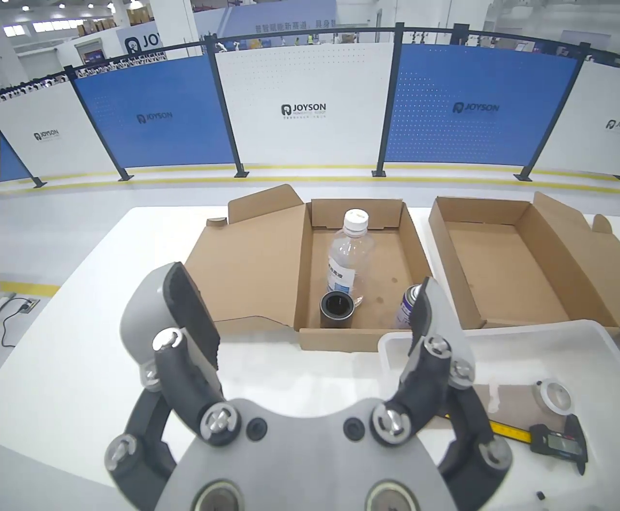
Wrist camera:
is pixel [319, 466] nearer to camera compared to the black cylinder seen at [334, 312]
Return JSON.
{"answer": true}
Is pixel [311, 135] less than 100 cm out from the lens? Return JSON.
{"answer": false}
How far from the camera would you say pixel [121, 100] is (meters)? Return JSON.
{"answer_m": 2.080}
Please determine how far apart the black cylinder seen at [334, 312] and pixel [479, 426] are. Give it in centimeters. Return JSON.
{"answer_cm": 28.4}
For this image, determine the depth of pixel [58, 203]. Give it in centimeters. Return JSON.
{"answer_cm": 240.4}
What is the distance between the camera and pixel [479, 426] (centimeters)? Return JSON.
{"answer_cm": 6.9}
